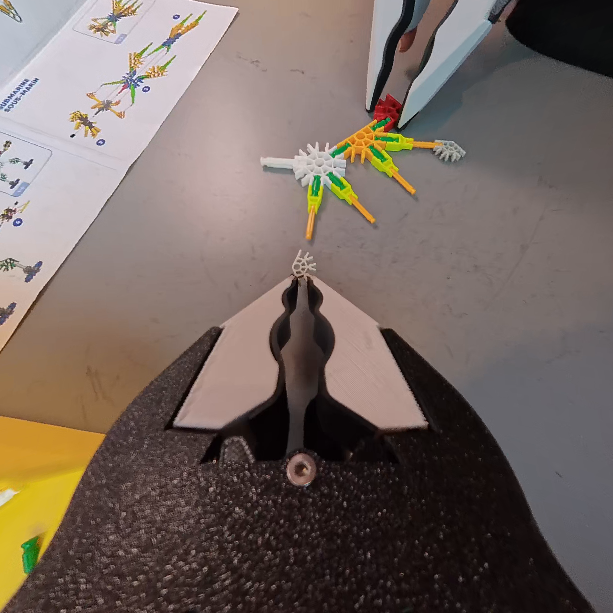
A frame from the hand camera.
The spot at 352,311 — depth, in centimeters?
10.6 cm
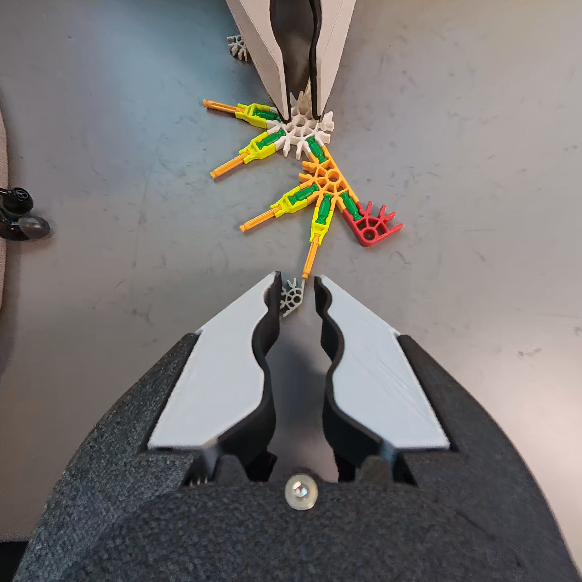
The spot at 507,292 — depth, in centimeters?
14.9 cm
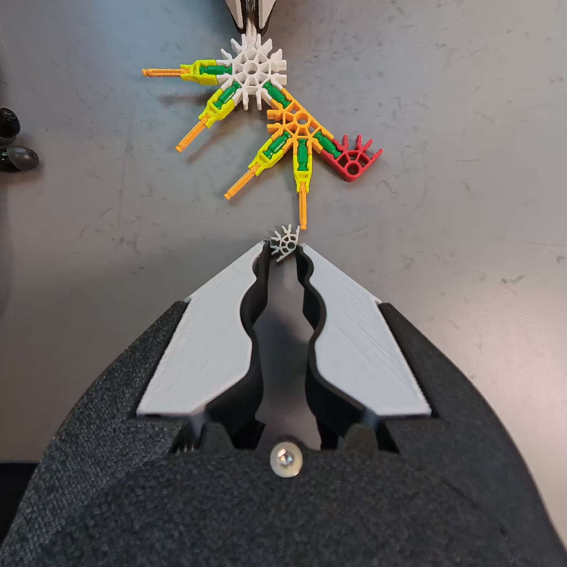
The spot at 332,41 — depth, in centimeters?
16.2 cm
